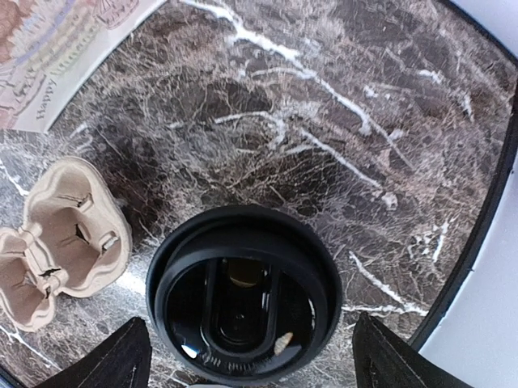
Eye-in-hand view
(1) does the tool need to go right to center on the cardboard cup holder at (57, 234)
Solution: Nope.
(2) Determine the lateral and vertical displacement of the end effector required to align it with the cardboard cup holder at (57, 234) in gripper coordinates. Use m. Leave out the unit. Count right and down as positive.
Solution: (-0.177, 0.035)
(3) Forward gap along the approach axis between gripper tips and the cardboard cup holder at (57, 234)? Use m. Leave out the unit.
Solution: 0.109
